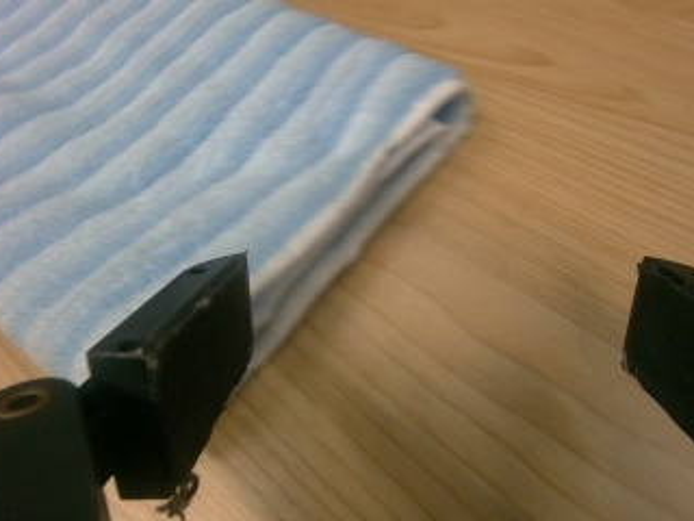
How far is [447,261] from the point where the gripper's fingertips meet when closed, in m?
0.04

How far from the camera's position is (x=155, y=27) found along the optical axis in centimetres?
21.2

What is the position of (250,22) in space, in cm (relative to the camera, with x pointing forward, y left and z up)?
(19.9, 3.9, 9.9)

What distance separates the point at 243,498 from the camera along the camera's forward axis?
12.1cm

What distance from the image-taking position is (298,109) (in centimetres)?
17.3

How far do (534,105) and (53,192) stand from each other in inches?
6.93

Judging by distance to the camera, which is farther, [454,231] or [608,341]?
[454,231]

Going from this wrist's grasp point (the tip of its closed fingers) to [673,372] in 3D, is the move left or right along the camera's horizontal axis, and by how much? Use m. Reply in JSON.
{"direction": "right", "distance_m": 0.037}

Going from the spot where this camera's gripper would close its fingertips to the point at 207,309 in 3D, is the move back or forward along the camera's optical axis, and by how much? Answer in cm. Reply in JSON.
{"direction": "back", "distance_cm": 3.1}

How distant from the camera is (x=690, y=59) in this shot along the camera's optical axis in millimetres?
171

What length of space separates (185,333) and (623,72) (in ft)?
0.61

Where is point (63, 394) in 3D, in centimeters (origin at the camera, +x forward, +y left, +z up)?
(6.6, 3.7, -1.8)

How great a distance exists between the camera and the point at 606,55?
179mm

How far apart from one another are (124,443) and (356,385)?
7.1cm

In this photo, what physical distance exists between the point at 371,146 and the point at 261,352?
0.07 meters

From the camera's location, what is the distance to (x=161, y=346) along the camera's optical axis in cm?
6.8

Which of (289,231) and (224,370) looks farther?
(289,231)

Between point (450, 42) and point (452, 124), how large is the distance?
0.05m

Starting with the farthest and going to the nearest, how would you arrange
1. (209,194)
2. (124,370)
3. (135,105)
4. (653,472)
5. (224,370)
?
1. (135,105)
2. (209,194)
3. (653,472)
4. (224,370)
5. (124,370)

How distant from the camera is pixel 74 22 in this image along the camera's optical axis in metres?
0.23

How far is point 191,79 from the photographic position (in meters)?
0.19

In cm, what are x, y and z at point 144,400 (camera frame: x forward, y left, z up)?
(6.7, 2.7, -1.9)

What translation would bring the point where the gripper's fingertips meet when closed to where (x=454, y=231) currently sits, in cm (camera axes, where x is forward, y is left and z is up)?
(3.9, -1.5, 1.6)

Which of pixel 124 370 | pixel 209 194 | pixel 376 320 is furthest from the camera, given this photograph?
pixel 209 194

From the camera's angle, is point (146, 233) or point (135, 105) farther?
point (135, 105)

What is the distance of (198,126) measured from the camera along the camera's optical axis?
18.0 centimetres

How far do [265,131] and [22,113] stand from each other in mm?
103
